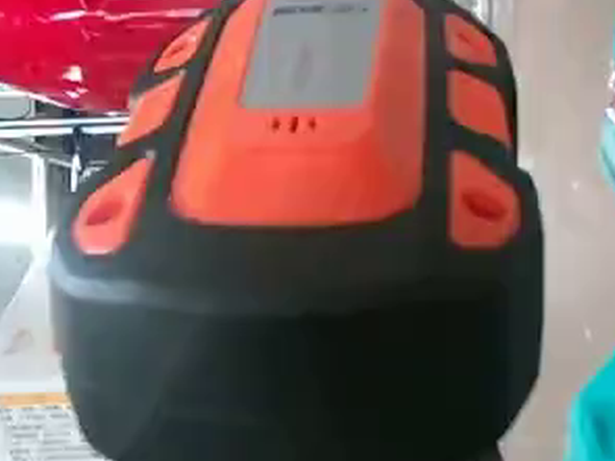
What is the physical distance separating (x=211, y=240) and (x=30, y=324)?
0.723ft

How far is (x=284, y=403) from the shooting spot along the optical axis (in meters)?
0.078

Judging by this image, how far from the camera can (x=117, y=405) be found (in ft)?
0.272

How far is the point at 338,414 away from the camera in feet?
0.256

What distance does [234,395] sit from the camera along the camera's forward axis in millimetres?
78

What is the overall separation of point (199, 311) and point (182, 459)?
0.016 m

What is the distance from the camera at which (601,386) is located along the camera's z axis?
223mm

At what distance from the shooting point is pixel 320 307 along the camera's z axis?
7.4 centimetres

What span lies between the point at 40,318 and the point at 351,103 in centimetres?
21.9

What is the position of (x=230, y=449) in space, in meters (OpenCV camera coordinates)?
(-0.007, 0.021, 0.080)

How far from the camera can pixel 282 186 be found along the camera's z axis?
0.084 metres

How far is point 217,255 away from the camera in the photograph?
0.260 feet

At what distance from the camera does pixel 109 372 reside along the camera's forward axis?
0.082m

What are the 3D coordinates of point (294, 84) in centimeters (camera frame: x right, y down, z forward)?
(-0.1, -1.8, 9.8)

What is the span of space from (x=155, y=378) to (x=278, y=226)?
1.9 cm

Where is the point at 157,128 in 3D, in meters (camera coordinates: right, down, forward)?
(-0.018, -0.012, 0.097)
